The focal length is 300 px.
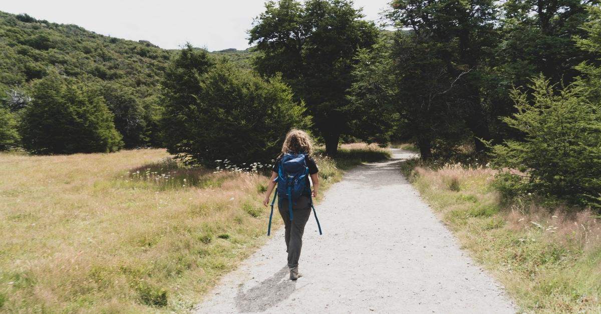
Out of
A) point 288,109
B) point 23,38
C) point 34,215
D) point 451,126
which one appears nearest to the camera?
point 34,215

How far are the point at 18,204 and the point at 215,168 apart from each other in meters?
7.42

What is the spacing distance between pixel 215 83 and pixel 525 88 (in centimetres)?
1636

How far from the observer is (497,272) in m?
4.56

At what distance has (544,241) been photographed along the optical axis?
5012mm

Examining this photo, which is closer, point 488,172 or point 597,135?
point 597,135

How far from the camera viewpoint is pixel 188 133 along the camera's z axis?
1766 centimetres

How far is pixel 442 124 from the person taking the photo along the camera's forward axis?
18281 millimetres

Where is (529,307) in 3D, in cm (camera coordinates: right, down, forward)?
(270, 178, 358)

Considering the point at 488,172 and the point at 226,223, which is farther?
the point at 488,172

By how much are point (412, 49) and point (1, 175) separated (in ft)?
74.5

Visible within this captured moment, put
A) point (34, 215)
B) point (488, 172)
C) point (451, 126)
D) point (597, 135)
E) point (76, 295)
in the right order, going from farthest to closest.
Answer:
point (451, 126) → point (488, 172) → point (34, 215) → point (597, 135) → point (76, 295)

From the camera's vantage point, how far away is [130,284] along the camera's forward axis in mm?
4086

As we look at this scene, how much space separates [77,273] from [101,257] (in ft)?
2.23

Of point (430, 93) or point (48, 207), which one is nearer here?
point (48, 207)

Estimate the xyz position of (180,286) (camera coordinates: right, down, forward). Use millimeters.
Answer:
(-1739, 1884, 4402)

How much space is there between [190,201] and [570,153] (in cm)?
906

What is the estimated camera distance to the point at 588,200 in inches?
243

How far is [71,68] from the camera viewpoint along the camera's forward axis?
66.6 m

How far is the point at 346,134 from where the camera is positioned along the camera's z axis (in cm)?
2542

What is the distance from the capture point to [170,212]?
7.43 metres

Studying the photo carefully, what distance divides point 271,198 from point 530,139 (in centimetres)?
720

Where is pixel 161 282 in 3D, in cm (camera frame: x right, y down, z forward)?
(-199, 179, 434)
